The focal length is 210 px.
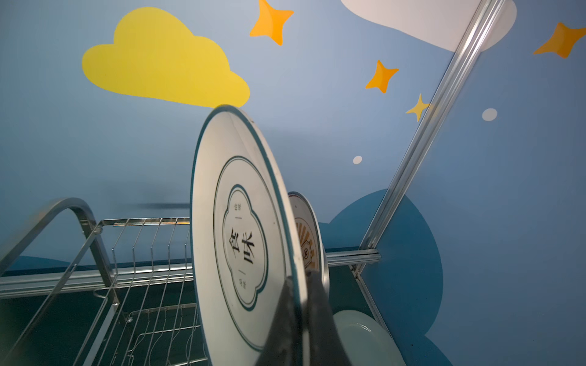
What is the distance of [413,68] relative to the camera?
46.4 cm

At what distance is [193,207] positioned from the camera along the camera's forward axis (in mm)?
223

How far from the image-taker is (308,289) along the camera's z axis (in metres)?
0.081

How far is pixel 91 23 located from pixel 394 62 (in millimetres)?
538

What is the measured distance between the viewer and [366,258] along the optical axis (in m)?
0.715

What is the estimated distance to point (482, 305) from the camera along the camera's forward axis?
0.425 meters

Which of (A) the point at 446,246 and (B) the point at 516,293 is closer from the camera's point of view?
(B) the point at 516,293

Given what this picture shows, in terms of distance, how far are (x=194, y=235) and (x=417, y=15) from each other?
0.528m

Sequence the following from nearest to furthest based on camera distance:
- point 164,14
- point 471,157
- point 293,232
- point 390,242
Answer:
point 293,232 < point 164,14 < point 471,157 < point 390,242

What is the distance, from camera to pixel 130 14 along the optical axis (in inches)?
12.14

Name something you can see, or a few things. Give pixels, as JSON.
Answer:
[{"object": "sunburst plate", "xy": [309, 241]}]

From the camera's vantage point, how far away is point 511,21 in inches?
15.62

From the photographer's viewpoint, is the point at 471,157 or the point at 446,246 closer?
the point at 471,157

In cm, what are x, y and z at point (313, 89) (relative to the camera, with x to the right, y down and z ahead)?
(4.3, -16.0, 43.2)

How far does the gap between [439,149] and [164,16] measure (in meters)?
0.646

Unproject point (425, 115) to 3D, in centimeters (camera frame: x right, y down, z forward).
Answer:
(35.0, -13.7, 54.3)

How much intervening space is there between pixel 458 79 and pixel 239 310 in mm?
606

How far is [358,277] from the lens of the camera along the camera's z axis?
2.423 feet
